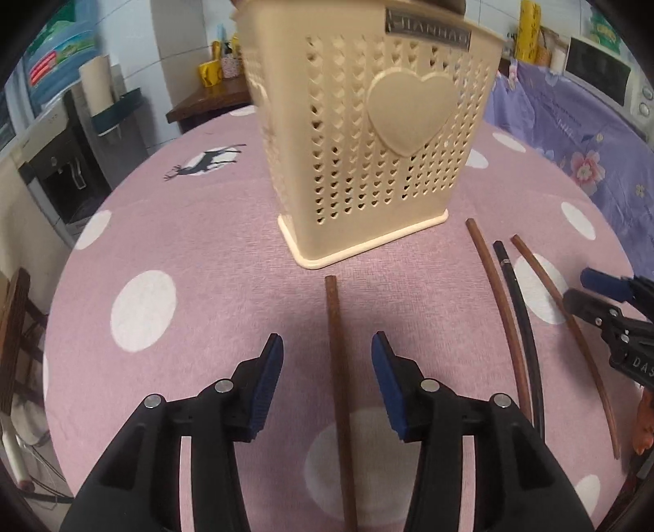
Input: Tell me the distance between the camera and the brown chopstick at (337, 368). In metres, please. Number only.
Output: 0.126
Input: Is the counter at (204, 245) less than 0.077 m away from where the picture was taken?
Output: no
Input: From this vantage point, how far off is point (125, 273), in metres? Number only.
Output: 0.168
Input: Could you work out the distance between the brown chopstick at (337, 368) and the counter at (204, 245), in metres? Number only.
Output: 0.137
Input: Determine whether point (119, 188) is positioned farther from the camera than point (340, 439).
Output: yes
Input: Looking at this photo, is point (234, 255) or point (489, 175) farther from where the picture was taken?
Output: point (489, 175)
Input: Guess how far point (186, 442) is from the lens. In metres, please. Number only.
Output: 0.099
